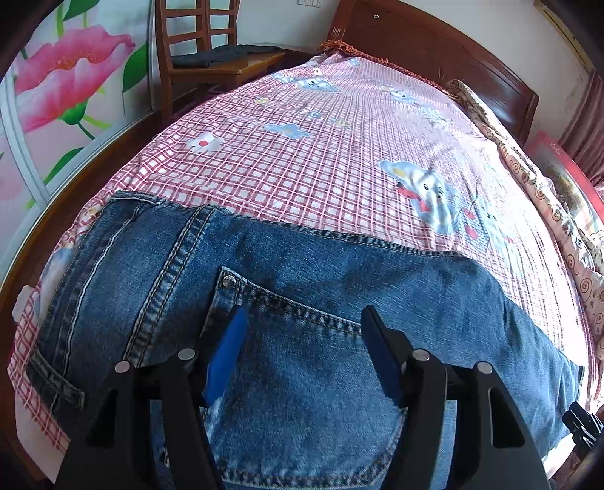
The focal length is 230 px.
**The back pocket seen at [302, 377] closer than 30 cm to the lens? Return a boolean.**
True

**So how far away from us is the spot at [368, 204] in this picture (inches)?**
8.5

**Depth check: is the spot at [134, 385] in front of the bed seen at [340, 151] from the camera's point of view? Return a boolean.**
True

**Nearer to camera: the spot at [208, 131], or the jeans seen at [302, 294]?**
jeans seen at [302, 294]

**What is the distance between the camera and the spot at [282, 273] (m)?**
0.137

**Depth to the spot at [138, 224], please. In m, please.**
0.123

